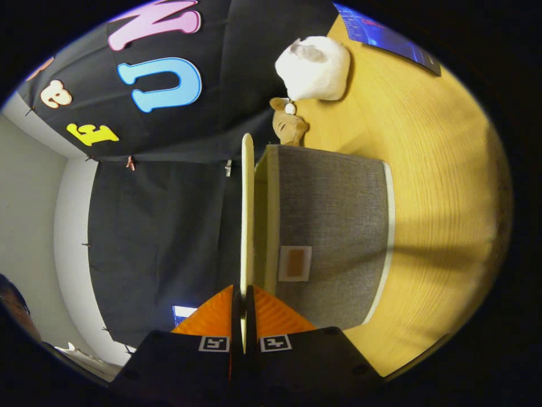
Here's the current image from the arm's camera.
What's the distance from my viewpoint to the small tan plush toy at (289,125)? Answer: Around 18.8in.
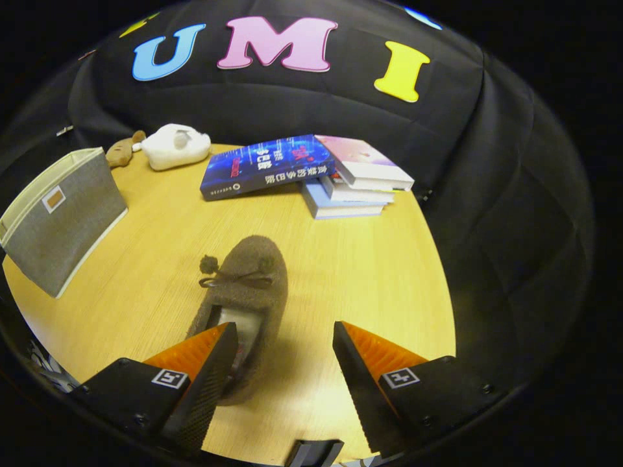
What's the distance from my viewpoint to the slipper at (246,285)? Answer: Around 8.1in.
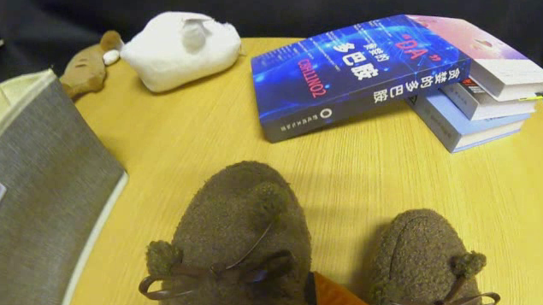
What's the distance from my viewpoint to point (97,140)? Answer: Around 10.0in.
